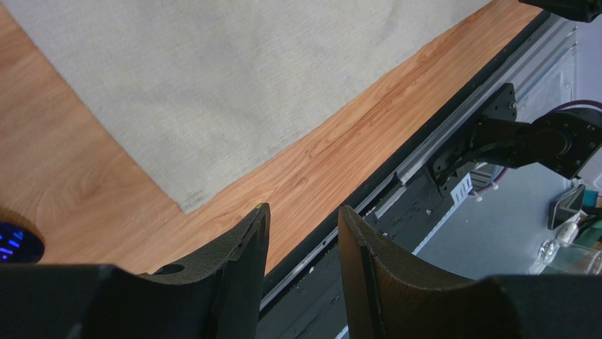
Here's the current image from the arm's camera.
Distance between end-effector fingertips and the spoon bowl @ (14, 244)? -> 19.6 cm
